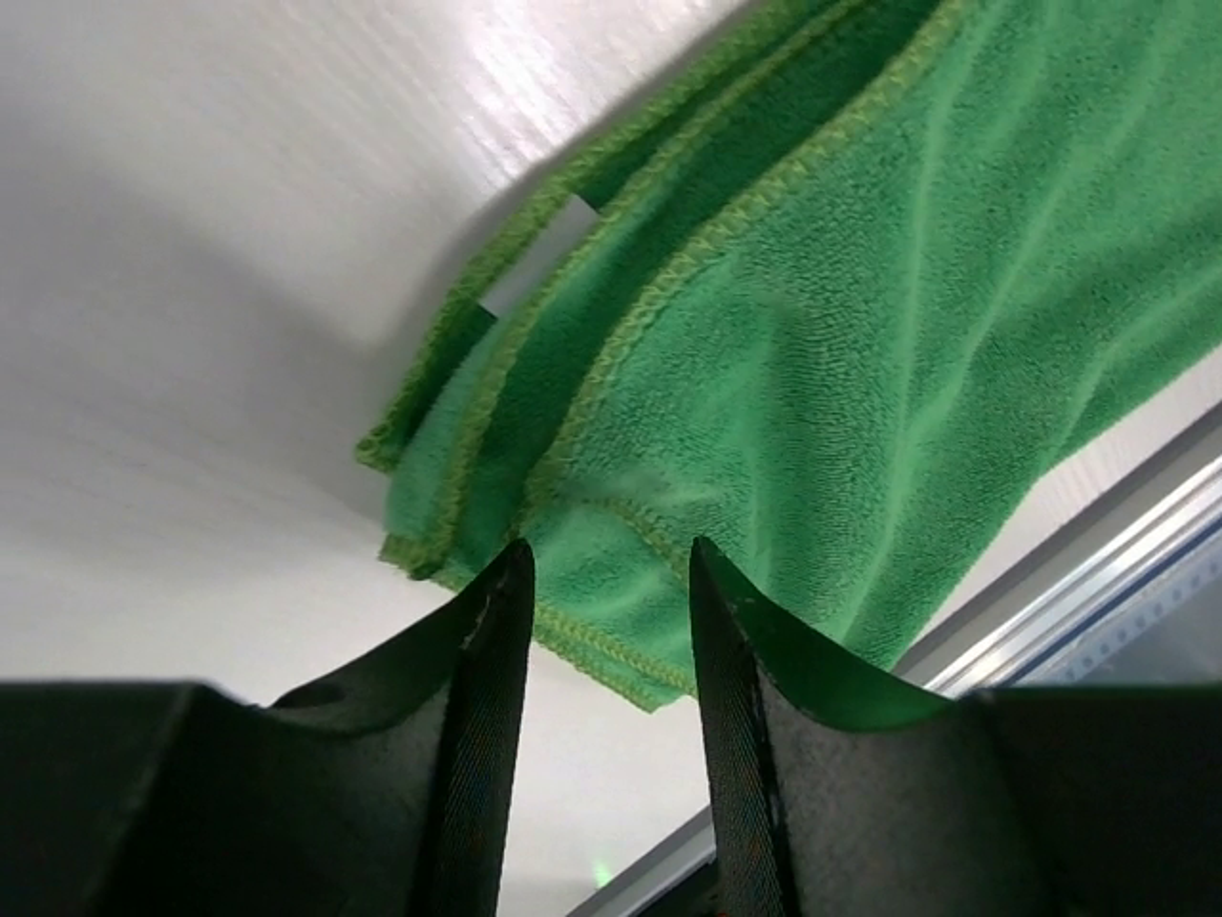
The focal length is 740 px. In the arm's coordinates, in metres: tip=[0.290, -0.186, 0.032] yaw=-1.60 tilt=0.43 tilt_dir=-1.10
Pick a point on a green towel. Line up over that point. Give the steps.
Green towel: at (902, 247)
Where the gripper would land: (570, 485)
Gap right in the picture ≈ 0.077 m
Gap up in the picture ≈ 0.043 m
Picture right, in the arm's axes = (cos(yaw), sin(yaw)) = (cos(-1.60), sin(-1.60)) = (-0.029, -1.000)
Picture up, in the arm's axes = (-sin(yaw), cos(yaw)) = (1.000, -0.029)
Move = gap right × picture right + gap up × picture up = 0.077 × (-0.029, -1.000) + 0.043 × (1.000, -0.029) = (0.041, -0.078) m
New position = tip + move = (0.290, -0.186) + (0.041, -0.078) = (0.331, -0.264) m
Length of the move = √(0.041² + (-0.078)²) = 0.088 m
Lined up to begin with (within 0.02 m)? 0.088 ≥ 0.02, so no
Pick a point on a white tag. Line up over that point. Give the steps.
White tag: at (575, 220)
Where the gripper would land: (570, 485)
Gap right in the picture ≈ 0.009 m
Gap up in the picture ≈ 0.052 m
Picture right, in the arm's axes = (cos(yaw), sin(yaw)) = (cos(-1.60), sin(-1.60)) = (-0.029, -1.000)
Picture up, in the arm's axes = (-sin(yaw), cos(yaw)) = (1.000, -0.029)
Move = gap right × picture right + gap up × picture up = 0.009 × (-0.029, -1.000) + 0.052 × (1.000, -0.029) = (0.052, -0.011) m
New position = tip + move = (0.290, -0.186) + (0.052, -0.011) = (0.342, -0.197) m
Length of the move = √(0.052² + (-0.011)²) = 0.053 m
Lined up to begin with (within 0.02 m)? 0.053 ≥ 0.02, so no
